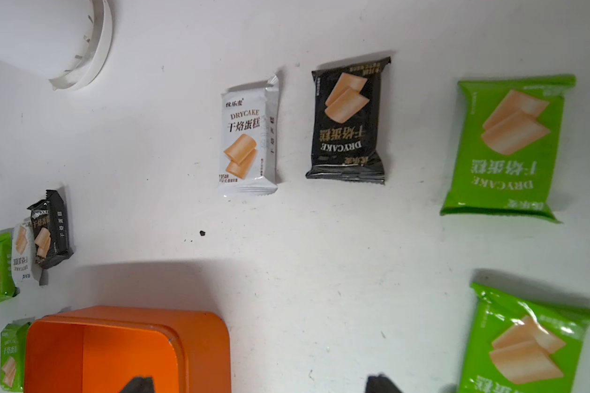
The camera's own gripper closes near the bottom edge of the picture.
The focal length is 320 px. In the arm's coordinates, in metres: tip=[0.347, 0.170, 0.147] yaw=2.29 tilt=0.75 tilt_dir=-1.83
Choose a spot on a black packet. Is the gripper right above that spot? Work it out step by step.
Black packet: pixel (344, 143)
Going straight down, the gripper lands at: (350, 319)
Error right in the image ≈ 0.003 m
Error up in the image ≈ 0.110 m
Image right, in the arm's axes = (cos(yaw), sin(yaw)) = (cos(2.29), sin(2.29)) = (-0.659, 0.752)
Image up, in the arm's axes = (-sin(yaw), cos(yaw)) = (-0.752, -0.659)
Move = error right × image right + error up × image up = 0.003 × (-0.659, 0.752) + 0.110 × (-0.752, -0.659) = (-0.085, -0.070) m
Target = tip + move = (0.347, 0.170) + (-0.085, -0.070) = (0.262, 0.100) m
Distance to move = √((-0.085)² + (-0.070)²) = 0.110 m
Lined up (within 0.02 m)? 0.110 ≥ 0.02, so no
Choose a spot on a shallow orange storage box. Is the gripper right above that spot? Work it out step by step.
Shallow orange storage box: pixel (91, 349)
Going straight down, the gripper lands at: (350, 319)
Error right in the image ≈ -0.265 m
Error up in the image ≈ -0.051 m
Image right, in the arm's axes = (cos(yaw), sin(yaw)) = (cos(2.29), sin(2.29)) = (-0.659, 0.752)
Image up, in the arm's axes = (-sin(yaw), cos(yaw)) = (-0.752, -0.659)
Move = error right × image right + error up × image up = -0.265 × (-0.659, 0.752) + (-0.051) × (-0.752, -0.659) = (0.213, -0.166) m
Target = tip + move = (0.347, 0.170) + (0.213, -0.166) = (0.560, 0.004) m
Distance to move = √(0.213² + (-0.166)²) = 0.270 m
Lined up (within 0.02 m)? 0.270 ≥ 0.02, so no
